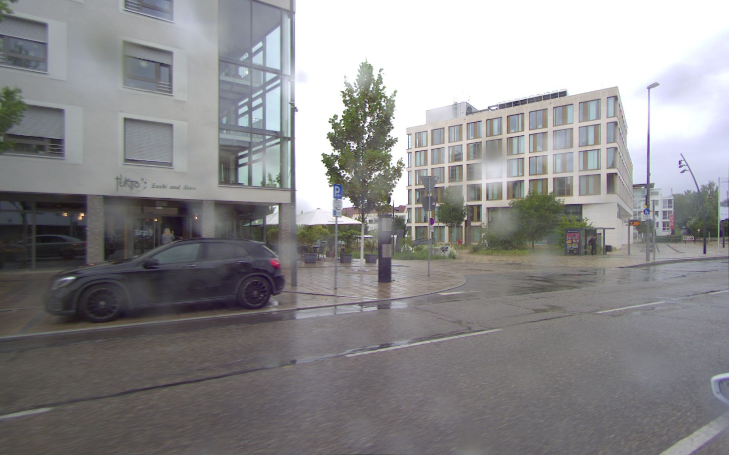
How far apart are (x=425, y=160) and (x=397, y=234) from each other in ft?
116

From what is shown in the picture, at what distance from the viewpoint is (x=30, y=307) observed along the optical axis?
7.68 meters

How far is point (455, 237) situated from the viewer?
62.9m

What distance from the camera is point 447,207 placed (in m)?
55.4

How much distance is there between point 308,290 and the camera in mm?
10314

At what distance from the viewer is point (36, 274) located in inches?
481

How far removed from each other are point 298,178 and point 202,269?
4103 mm

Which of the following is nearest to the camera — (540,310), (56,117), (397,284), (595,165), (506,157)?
(540,310)

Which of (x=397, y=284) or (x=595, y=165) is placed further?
(x=595, y=165)

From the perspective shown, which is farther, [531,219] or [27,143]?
[531,219]

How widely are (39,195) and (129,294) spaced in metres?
11.4

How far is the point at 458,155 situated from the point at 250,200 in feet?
163

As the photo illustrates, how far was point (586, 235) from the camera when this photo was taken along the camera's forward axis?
35.4 meters

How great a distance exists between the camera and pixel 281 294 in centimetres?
824

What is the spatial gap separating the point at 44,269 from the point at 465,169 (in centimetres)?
5684

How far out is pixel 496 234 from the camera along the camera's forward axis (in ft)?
138

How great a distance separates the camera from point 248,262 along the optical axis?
819 cm

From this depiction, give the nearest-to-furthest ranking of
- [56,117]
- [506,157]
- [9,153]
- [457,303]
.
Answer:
[457,303] → [9,153] → [56,117] → [506,157]

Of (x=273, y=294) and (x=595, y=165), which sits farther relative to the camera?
(x=595, y=165)

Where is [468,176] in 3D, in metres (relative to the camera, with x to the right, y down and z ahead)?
(16.60, -8.41, 61.42)

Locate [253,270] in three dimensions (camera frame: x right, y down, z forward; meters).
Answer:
(-2.49, 0.85, 8.19)

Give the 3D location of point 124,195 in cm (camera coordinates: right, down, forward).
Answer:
(-1045, -146, 1608)

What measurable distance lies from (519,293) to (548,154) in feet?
166
